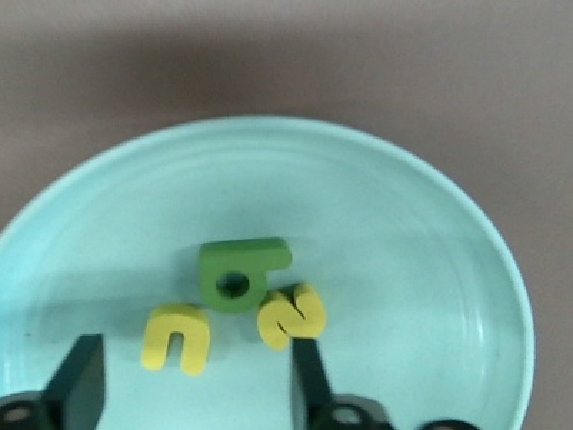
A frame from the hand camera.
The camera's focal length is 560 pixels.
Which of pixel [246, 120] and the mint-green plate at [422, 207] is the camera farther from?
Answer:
mint-green plate at [422, 207]
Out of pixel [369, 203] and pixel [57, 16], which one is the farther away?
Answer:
pixel [369, 203]
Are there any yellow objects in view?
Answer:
Yes, there are yellow objects in view.
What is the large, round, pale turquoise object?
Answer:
A plate.
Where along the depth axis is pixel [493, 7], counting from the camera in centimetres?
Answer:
18.3
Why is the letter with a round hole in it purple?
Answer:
The letter with a round hole in it is green, not purple.
